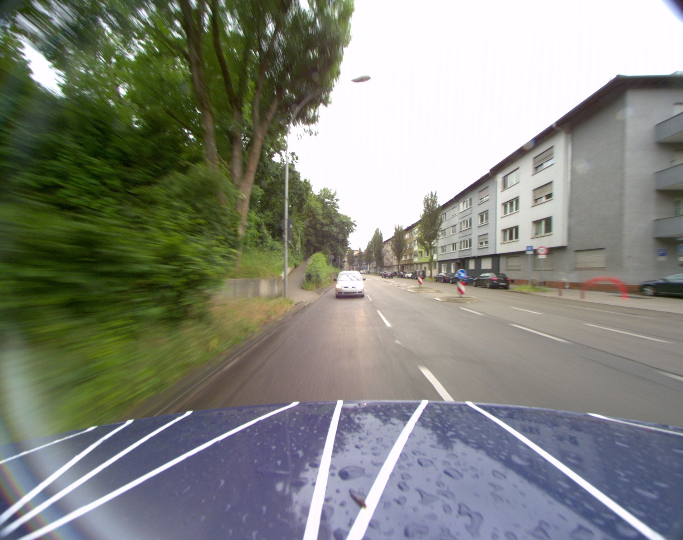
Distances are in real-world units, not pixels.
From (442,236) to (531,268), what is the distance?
2320 centimetres

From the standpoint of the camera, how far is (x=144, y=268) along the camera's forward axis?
3706mm

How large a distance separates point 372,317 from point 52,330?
727 cm

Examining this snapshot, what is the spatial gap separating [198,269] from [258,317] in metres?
2.47

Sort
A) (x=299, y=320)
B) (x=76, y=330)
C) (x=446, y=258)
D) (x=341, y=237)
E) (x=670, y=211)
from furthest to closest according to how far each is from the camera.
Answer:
(x=446, y=258)
(x=341, y=237)
(x=670, y=211)
(x=299, y=320)
(x=76, y=330)

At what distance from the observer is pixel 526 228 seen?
24225mm

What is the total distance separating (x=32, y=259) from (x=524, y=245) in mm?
30510

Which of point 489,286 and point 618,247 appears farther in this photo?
point 489,286

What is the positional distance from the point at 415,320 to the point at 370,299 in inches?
227

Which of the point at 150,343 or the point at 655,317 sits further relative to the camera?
the point at 655,317

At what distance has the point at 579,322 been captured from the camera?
23.7 feet

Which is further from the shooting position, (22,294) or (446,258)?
(446,258)

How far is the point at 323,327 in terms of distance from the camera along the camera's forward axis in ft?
24.7

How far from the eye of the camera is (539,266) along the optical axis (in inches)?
916

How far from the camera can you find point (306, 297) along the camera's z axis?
1529 centimetres

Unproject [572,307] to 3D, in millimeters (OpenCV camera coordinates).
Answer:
(9597, 1569, 10473)

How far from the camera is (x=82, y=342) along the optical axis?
3.21 metres

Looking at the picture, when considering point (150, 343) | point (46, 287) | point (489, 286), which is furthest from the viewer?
point (489, 286)

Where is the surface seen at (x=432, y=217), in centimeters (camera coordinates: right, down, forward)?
(1471, -856, 4112)

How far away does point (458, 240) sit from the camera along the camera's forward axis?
131ft

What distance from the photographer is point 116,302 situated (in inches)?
133

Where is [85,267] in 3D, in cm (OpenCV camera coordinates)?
(-341, -3, 333)

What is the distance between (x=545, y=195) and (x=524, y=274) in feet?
24.6
